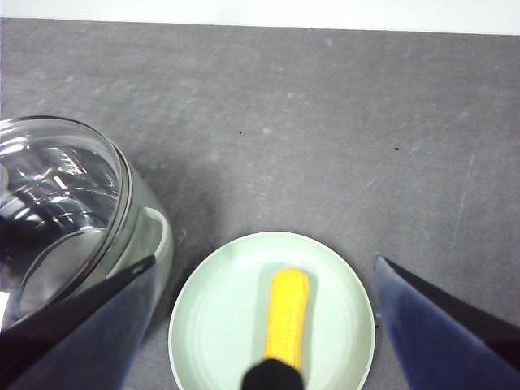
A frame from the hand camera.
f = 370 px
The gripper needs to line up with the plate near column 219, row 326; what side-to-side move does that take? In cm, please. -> 4.8 cm left.
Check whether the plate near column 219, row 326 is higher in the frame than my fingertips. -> No.
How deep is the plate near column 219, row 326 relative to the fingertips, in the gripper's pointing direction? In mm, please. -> About 192 mm.
